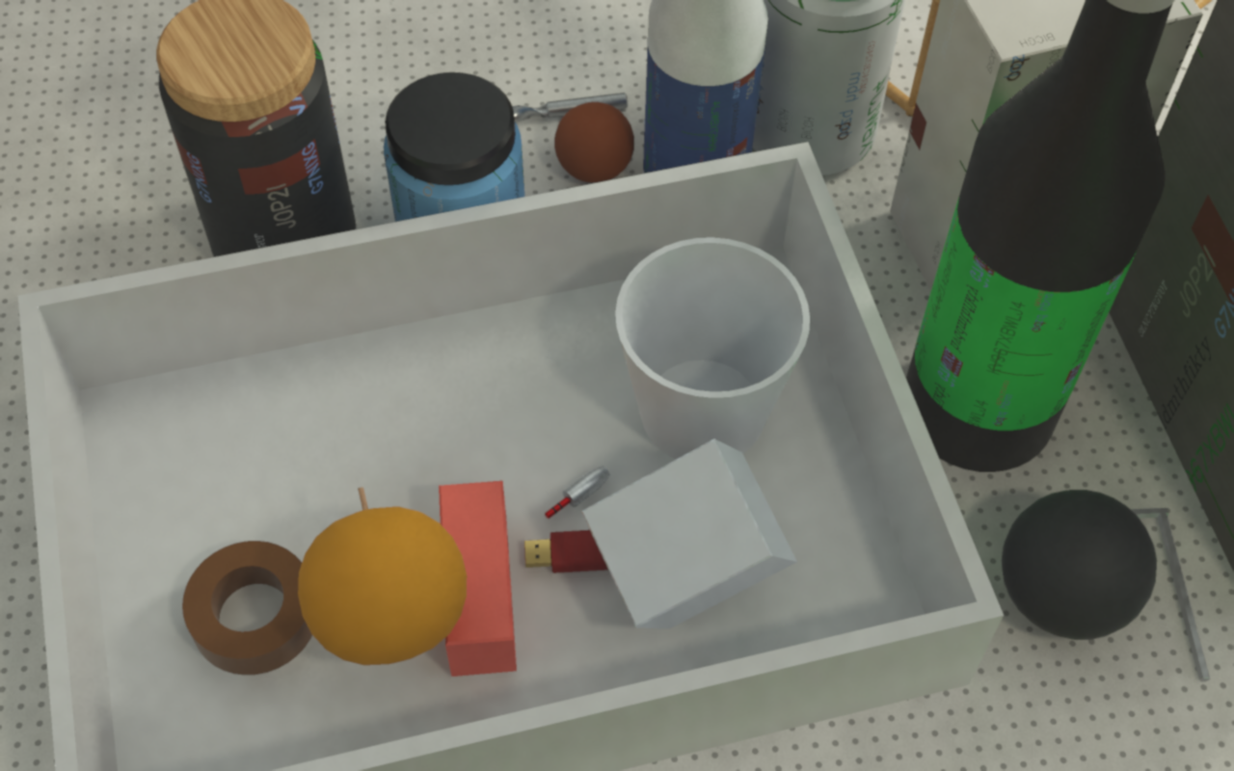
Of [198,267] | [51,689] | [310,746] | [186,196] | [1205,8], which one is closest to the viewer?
[51,689]

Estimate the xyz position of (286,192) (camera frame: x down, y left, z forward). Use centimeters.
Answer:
(-9.1, 15.6, 78.3)

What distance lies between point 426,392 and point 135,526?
0.152 m

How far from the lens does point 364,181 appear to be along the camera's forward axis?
89.1 cm

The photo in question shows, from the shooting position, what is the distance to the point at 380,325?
2.737 feet

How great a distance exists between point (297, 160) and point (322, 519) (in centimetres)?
16.9

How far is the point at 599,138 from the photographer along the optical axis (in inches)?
33.79

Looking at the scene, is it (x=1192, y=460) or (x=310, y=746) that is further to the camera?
(x=1192, y=460)

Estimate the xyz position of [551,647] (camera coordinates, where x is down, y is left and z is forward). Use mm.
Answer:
(118, 29, 746)

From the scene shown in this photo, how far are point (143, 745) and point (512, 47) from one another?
440 millimetres

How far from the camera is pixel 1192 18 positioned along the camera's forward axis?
72.5 centimetres

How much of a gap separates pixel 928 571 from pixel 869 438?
7.8 cm

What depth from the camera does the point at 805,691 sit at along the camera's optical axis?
0.694 meters

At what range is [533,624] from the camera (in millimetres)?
752

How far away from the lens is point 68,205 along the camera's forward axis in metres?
0.881

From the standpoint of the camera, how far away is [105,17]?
0.954 metres

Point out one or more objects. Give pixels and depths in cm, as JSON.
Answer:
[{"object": "block", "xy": [486, 578], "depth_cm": 72.3}, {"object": "box", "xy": [688, 536], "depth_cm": 70.0}]

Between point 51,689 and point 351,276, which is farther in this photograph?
point 351,276
